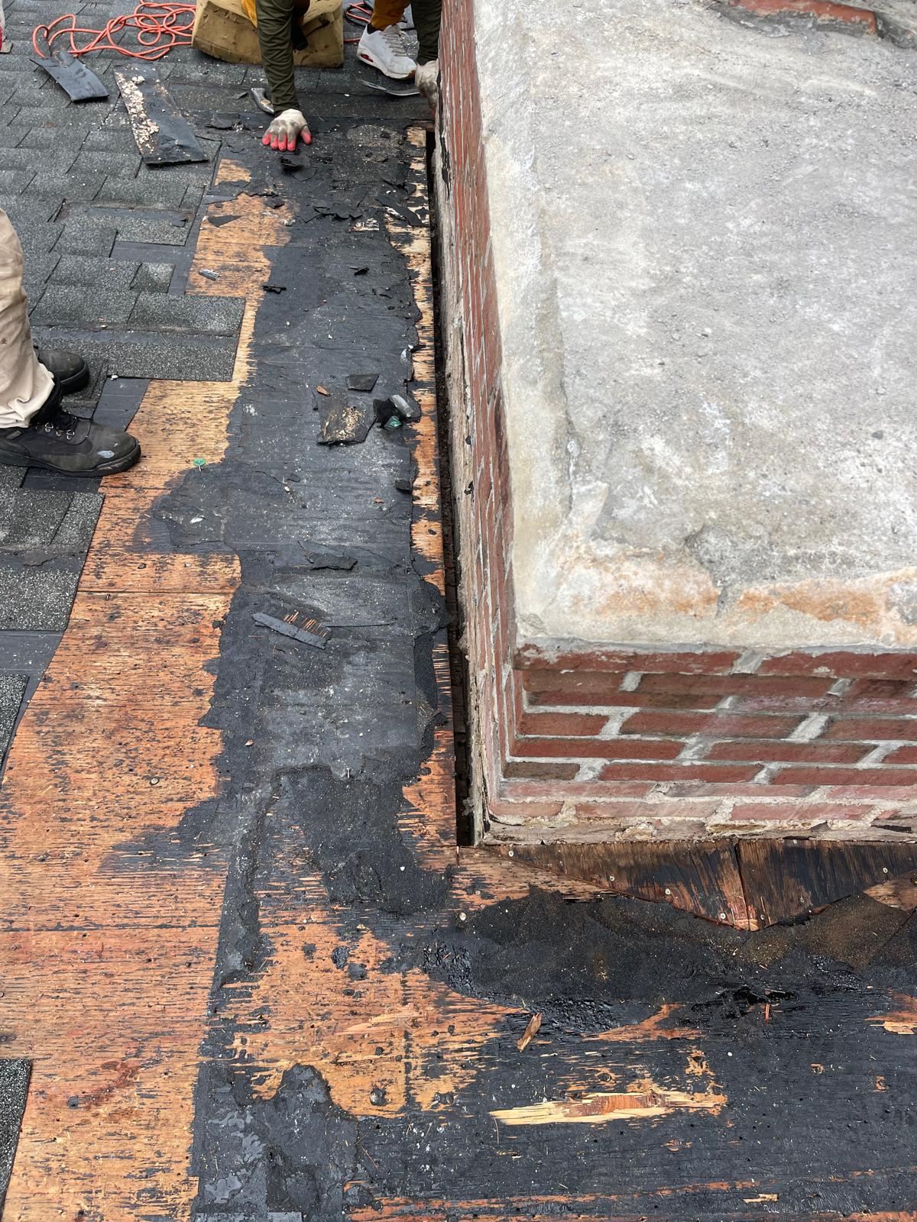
closer one (the red brick at pixel [737, 684], the gray shingle at pixel [152, 353]): the red brick
depth at the surface at [850, 428]: 3.4 feet
lens-to-surface at [397, 485] distance: 5.5 feet
the surface at [878, 112] observed depth: 4.3 feet
the red brick at pixel [737, 684] / the gray shingle at pixel [152, 353] distance: 4.4 feet
camera-to-surface at [846, 302] distance: 3.7 feet
